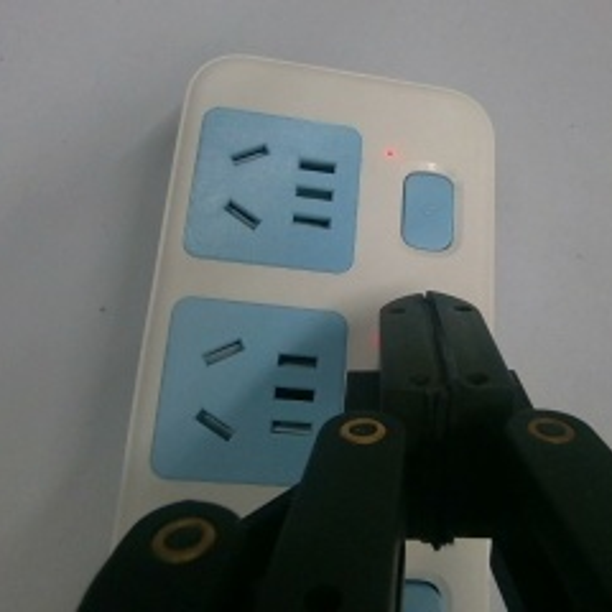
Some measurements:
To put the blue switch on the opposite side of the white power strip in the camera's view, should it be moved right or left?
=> left
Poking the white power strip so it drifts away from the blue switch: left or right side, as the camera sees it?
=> right
